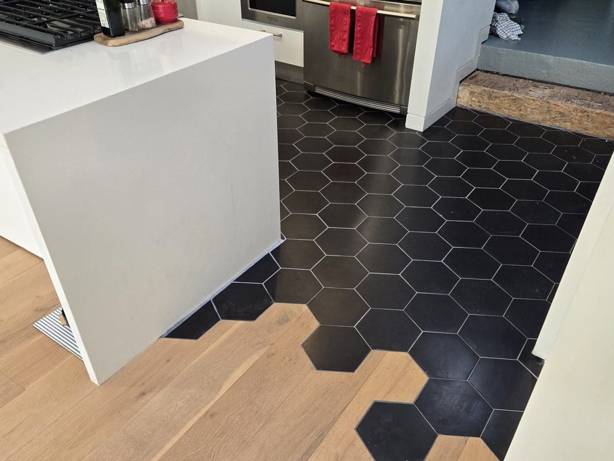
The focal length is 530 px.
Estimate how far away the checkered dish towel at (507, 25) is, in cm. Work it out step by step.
Endpoints: (490, 26), (523, 26)
True span ≈ 23.3 cm
Span in pixels = 523 − 490 = 33 px
Depth = focal length × true span / span in pixels = 530 × 23.3 / 33 = 374.2 cm
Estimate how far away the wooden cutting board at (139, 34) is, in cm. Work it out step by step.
Endpoints: (95, 41), (183, 27)
True span ≈ 30.4 cm
Span in pixels = √((183 − 95)² + (41 − 27)²) = 89 px
Depth = focal length × true span / span in pixels = 530 × 30.4 / 89 = 181.0 cm
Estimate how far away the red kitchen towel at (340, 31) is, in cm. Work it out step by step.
Endpoints: (340, 2), (340, 53)
True span ≈ 31.5 cm
Span in pixels = 53 − 2 = 51 px
Depth = focal length × true span / span in pixels = 530 × 31.5 / 51 = 327.4 cm
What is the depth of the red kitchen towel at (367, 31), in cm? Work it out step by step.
Endpoints: (367, 6), (364, 63)
True span ≈ 33.9 cm
Span in pixels = √((367 − 364)² + (63 − 6)²) = 57 px
Depth = focal length × true span / span in pixels = 530 × 33.9 / 57 = 315.2 cm
